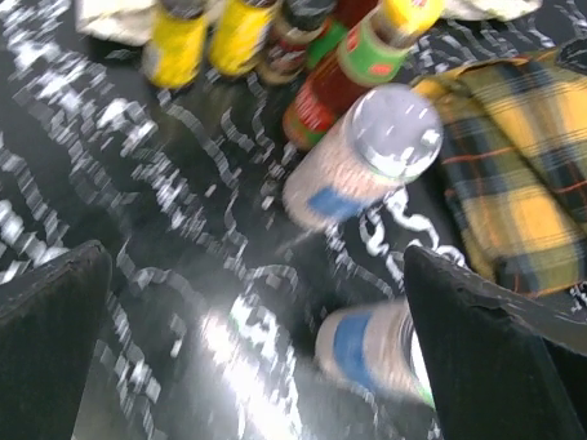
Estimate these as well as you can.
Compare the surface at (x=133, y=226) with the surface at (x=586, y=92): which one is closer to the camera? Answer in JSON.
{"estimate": "surface at (x=133, y=226)"}
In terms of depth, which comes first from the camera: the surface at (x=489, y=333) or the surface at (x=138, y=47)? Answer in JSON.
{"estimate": "surface at (x=489, y=333)"}
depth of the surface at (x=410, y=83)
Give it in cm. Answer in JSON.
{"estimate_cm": 46.9}
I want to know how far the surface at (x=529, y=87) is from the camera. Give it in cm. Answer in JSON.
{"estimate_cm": 47.4}
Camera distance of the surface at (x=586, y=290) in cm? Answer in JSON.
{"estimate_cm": 49.9}
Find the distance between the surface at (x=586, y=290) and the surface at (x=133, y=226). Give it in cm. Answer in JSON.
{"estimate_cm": 42.5}
